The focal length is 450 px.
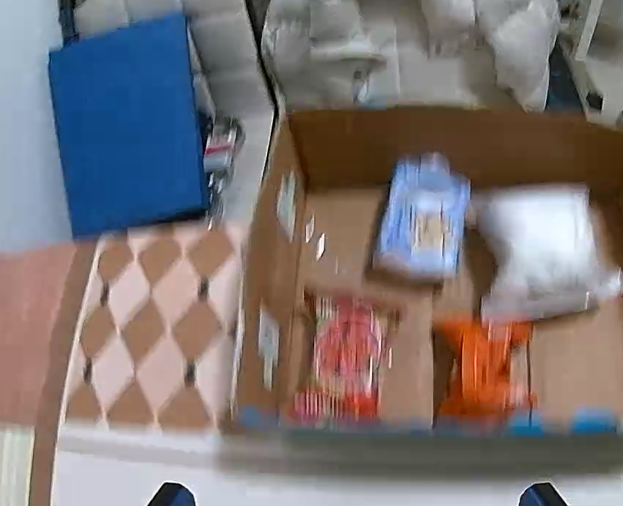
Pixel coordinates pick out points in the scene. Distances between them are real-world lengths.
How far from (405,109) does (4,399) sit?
47.8 cm

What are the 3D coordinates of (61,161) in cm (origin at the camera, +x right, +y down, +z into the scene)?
(-49.2, -20.6, 78.6)

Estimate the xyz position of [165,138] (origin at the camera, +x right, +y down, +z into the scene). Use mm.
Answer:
(-269, -220, 786)

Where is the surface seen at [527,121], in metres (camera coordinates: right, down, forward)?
(0.167, -0.114, 0.323)

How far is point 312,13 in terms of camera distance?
28.60 inches

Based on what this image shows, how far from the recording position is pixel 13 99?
25.53 inches

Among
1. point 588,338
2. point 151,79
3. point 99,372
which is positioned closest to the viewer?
point 588,338

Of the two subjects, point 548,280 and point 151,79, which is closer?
point 548,280

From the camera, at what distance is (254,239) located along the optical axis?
11.59 inches

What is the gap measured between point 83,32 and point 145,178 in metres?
0.379

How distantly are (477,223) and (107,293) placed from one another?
1.166ft

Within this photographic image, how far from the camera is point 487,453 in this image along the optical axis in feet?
0.953

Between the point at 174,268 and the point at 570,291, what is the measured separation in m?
0.347

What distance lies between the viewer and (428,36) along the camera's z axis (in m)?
0.811

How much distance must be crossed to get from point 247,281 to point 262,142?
67.5 cm

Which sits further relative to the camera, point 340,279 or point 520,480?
point 340,279

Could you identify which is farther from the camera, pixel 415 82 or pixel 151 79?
pixel 415 82

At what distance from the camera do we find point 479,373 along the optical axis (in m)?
0.277

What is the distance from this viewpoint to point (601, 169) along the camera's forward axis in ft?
1.129

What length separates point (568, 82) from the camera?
1.263m

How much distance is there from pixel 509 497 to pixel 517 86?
2.638 ft

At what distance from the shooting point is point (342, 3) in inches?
27.96

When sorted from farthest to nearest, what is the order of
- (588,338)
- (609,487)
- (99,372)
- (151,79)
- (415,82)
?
(415,82) → (151,79) → (99,372) → (588,338) → (609,487)
